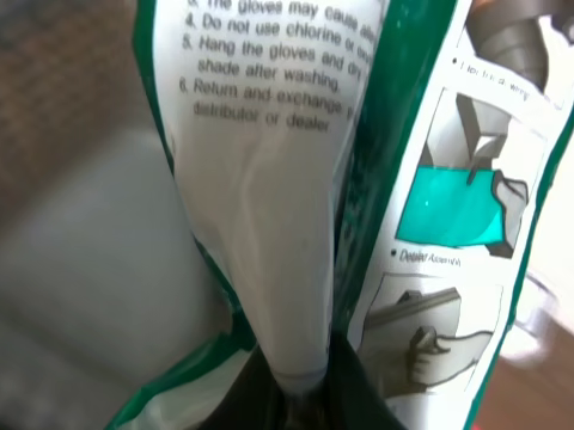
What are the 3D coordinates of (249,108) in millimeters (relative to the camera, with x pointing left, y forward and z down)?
(6, 66, -18)

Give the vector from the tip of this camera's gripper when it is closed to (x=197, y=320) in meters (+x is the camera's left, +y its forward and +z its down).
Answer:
(0.100, 0.335, 0.083)

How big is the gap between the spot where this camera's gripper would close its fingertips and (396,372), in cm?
2.9

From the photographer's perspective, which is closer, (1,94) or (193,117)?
(193,117)

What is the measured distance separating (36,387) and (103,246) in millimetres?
146

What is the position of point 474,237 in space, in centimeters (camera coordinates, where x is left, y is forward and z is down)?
(-4.8, 9.7, 0.6)

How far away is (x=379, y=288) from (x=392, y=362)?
22 mm

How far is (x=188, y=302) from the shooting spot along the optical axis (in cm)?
43.1

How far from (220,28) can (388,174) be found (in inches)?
1.84

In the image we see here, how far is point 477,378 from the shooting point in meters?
0.11

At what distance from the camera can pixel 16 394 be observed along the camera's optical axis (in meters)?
0.37

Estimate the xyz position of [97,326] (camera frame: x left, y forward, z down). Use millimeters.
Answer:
(200, 412, 118)

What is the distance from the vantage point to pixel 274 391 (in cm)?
7.0

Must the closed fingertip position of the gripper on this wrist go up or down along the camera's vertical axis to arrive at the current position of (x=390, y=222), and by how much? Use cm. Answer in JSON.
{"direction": "up", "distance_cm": 3.2}

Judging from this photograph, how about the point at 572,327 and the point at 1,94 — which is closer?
the point at 1,94

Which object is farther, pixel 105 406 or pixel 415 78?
pixel 105 406

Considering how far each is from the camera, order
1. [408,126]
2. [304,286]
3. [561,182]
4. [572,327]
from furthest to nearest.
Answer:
[572,327] > [561,182] > [408,126] > [304,286]

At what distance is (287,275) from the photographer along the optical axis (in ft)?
0.22

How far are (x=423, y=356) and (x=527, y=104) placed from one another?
0.07m

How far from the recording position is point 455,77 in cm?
8.7

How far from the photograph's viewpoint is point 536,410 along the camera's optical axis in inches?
23.98

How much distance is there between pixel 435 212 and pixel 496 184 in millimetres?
18

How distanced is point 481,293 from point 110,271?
0.40 metres

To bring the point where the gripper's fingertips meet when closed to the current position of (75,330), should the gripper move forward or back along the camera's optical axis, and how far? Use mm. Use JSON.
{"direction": "forward", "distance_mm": 310}

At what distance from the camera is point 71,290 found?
1.344 feet

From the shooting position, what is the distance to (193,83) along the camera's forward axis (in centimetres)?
6.7

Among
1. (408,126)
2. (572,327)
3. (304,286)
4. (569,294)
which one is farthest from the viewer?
(572,327)
